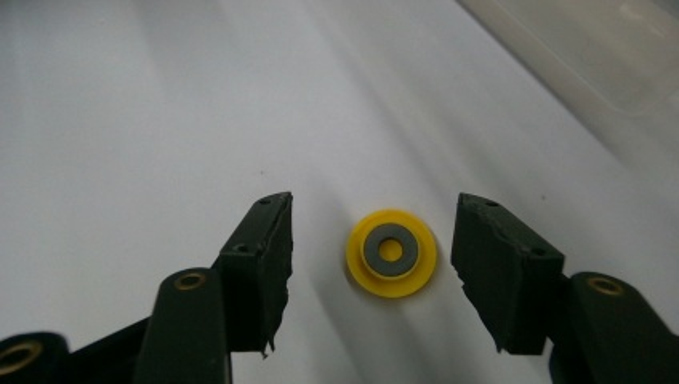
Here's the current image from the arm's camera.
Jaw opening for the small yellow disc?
3.0 cm
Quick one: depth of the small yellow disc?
11.2 cm
